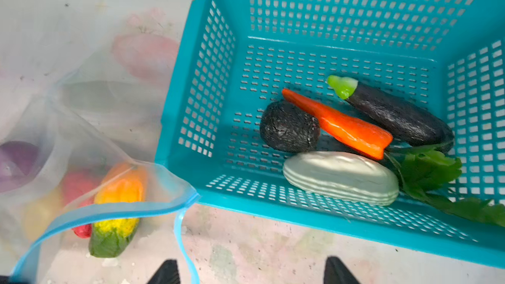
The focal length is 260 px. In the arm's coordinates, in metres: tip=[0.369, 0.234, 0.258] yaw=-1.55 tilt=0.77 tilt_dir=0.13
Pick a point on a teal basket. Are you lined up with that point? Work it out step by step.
Teal basket: pixel (440, 36)
Going straight down, the gripper lands at: (265, 228)
Offset right in the picture ≈ 0.224 m
Offset up in the picture ≈ 0.212 m
Picture right, in the arm's axes = (cos(yaw), sin(yaw)) = (cos(-1.55), sin(-1.55)) = (0.021, -1.000)
Picture up, in the arm's axes = (-sin(yaw), cos(yaw)) = (1.000, 0.021)
Move = offset right × picture right + offset up × picture up = 0.224 × (0.021, -1.000) + 0.212 × (1.000, 0.021) = (0.217, -0.220) m
Target = tip + move = (0.369, 0.234) + (0.217, -0.220) = (0.586, 0.014) m
Distance to move = √(0.217² + (-0.220)²) = 0.309 m
Lined up (within 0.02 m)? 0.309 ≥ 0.02, so no
